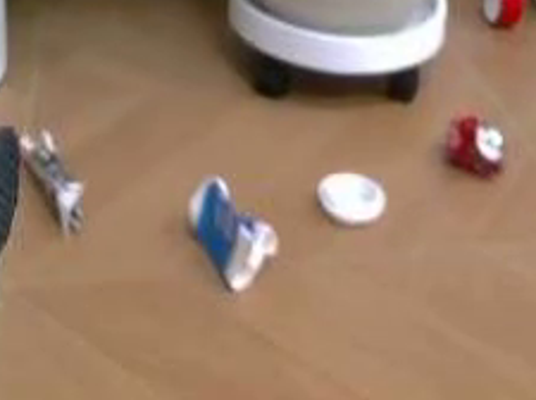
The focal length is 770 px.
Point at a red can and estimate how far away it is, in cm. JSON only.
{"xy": [472, 144], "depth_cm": 114.3}
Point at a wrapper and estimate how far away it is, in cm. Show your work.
Position in the image: (232, 234)
Opposite edges: (189, 200), (261, 269)
Size in the image = √((261 − 189)² + (269 − 200)²) = 100 px
Physical size ≈ 12.2 cm
Depth = focal length × physical size / size in the image = 770 × 12.2 / 100 = 93.9 cm
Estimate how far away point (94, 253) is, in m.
0.975
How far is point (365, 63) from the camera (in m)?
1.235
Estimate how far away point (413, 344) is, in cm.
89.2
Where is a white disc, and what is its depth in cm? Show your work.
Position in the image: (348, 194)
Opposite edges: (318, 198), (387, 198)
Size in the image = 387 − 318 = 69 px
Physical size ≈ 9.6 cm
Depth = focal length × physical size / size in the image = 770 × 9.6 / 69 = 107.1 cm
